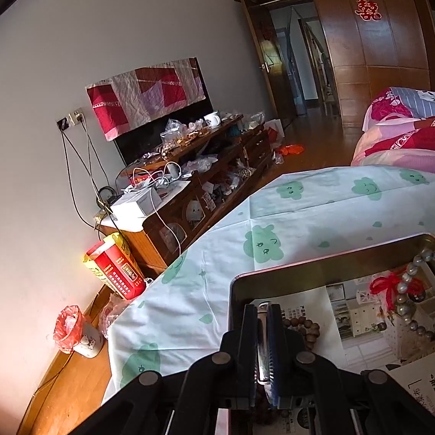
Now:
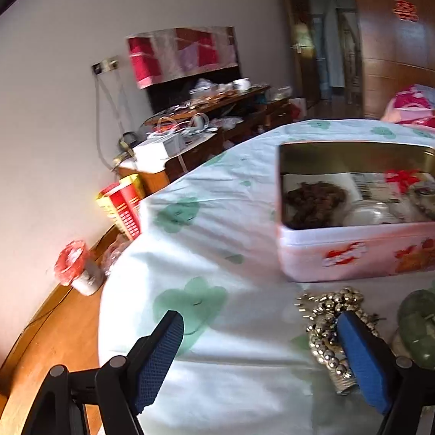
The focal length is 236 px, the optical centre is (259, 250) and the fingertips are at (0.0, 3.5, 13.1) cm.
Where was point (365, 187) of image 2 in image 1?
[344, 309]
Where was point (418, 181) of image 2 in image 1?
[411, 281]
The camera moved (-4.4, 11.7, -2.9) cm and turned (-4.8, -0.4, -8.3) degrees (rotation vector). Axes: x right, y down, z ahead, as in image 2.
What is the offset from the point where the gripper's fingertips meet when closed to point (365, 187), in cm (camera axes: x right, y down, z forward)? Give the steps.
Match in image 1: (344, 309)
Lens distortion: too large to triangulate
Depth by eye ≈ 23.3 cm
Right of the camera ≈ 11.7 cm
Down from the camera ≈ -7.0 cm
From the fingertips = (right, down, depth) - fingertips = (11.7, -7.0, 23.3) - (0.0, 3.5, 13.1) = (11.7, -10.5, 10.2) cm
Between the fingers? no
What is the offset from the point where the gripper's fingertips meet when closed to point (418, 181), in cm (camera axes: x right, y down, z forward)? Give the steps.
Match in image 1: (411, 281)
Lens distortion: too large to triangulate
Depth by eye ≈ 21.9 cm
Right of the camera ≈ 18.5 cm
Down from the camera ≈ -8.0 cm
From the fingertips = (right, down, depth) - fingertips = (18.5, -8.0, 21.9) - (0.0, 3.5, 13.1) = (18.5, -11.5, 8.8) cm
Between the fingers? no
